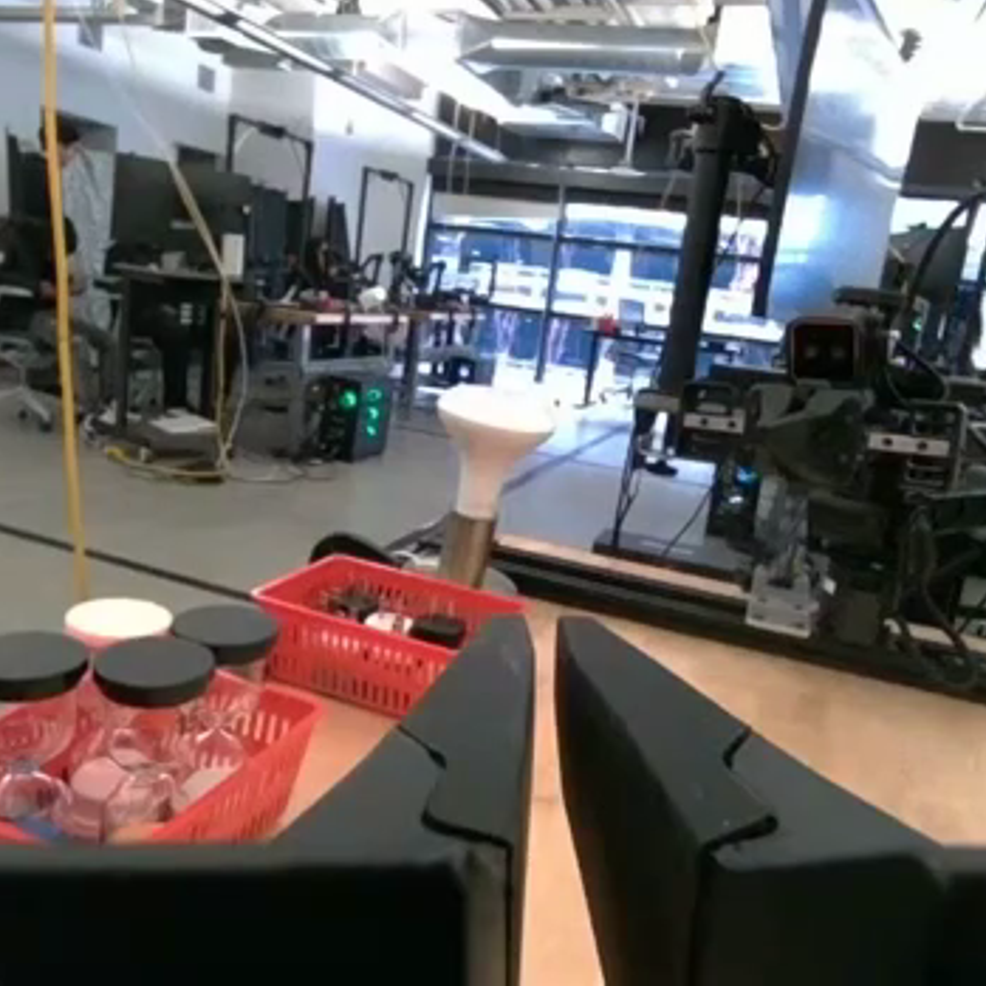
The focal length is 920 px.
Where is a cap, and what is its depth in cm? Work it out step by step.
Pixel: (230, 628)
Endpoints: (176, 635), (275, 635)
Size in the image = 275 - 176 = 99 px
Physical size ~ 4.2 cm
Distance from the camera = focal length * physical size / size in the image = 920 * 4.2 / 99 = 39.0 cm
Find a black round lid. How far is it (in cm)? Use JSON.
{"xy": [15, 665], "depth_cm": 33.8}
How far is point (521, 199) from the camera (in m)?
5.269
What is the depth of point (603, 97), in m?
5.187
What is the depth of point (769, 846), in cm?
5.8
